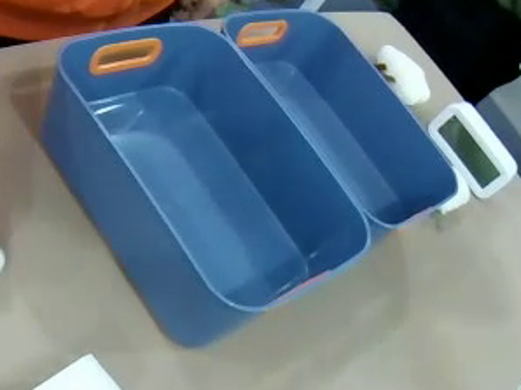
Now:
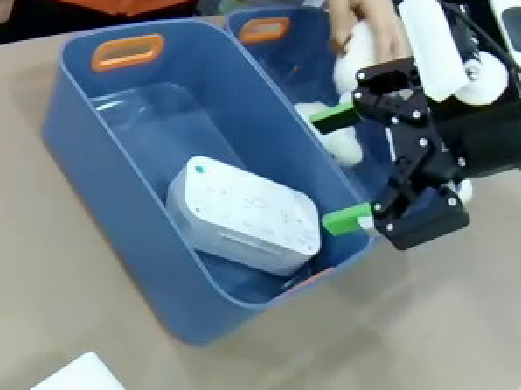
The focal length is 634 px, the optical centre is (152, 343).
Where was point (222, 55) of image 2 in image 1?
[220, 58]
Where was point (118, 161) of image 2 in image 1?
[115, 165]
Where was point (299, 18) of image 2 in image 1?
[296, 21]
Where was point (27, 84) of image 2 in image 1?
[26, 88]
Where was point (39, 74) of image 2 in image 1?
[38, 78]
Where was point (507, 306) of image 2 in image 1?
[505, 308]
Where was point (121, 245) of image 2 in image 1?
[119, 249]
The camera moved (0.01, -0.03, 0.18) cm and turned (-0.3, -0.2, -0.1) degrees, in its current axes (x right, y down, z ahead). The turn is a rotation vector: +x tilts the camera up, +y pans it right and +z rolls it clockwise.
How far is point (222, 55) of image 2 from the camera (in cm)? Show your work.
Match in image 1: (220, 58)
Lens distortion: too large to triangulate
Depth ≈ 58.7 cm
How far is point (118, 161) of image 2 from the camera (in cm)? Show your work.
Match in image 1: (115, 165)
Lens distortion: too large to triangulate
Depth ≈ 47.5 cm
